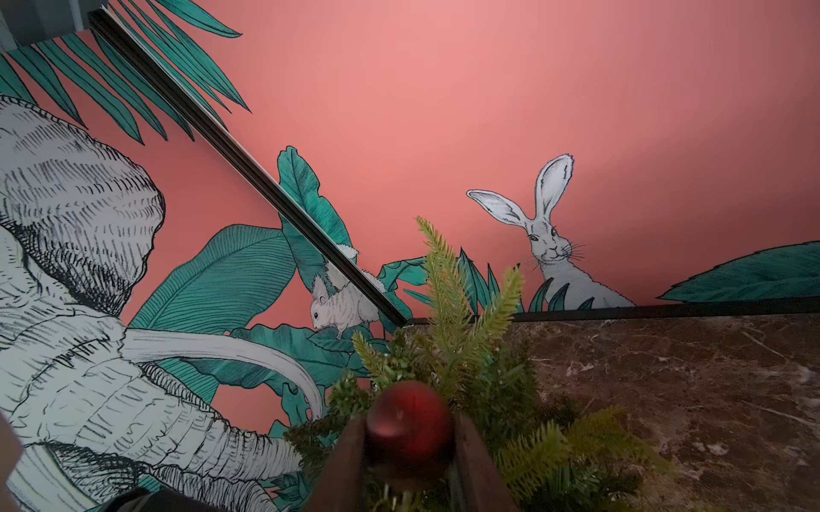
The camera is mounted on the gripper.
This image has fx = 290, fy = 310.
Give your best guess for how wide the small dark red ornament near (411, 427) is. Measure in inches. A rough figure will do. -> It measures about 1 inch.
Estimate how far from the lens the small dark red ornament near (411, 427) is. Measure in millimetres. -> Roughly 78 millimetres from the viewpoint.
